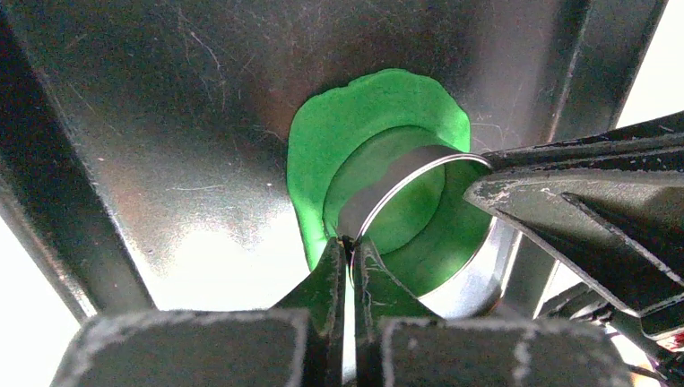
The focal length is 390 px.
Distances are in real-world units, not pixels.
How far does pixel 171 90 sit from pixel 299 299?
0.233ft

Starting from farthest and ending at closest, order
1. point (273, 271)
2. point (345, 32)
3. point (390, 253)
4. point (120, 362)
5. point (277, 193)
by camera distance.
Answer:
point (390, 253) → point (273, 271) → point (277, 193) → point (345, 32) → point (120, 362)

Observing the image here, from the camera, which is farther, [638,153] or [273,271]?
[273,271]

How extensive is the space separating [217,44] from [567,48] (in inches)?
6.18

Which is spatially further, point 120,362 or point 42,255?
point 42,255

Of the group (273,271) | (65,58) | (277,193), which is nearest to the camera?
(65,58)

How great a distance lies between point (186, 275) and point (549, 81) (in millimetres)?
185

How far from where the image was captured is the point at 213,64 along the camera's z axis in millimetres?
113

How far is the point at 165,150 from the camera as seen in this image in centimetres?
12.0

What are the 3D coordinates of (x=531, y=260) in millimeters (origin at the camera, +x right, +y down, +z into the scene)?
(131, 46, 259)

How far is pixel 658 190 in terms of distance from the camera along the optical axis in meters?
0.124

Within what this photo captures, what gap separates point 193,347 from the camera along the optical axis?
0.108 ft

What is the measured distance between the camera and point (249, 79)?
0.120 meters

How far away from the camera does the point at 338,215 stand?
0.151m

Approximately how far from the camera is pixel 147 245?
0.134 m

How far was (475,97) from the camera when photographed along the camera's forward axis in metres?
0.166

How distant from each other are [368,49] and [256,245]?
0.086 m

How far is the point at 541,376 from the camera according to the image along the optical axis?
0.030m

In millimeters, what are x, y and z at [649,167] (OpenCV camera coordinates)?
(99, -9, 120)

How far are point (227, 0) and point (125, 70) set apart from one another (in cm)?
3.3

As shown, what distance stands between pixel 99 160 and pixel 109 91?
0.069ft

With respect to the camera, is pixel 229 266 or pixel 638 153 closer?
pixel 638 153

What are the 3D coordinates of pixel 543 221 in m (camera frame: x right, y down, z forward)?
(0.083, 0.012, 0.154)
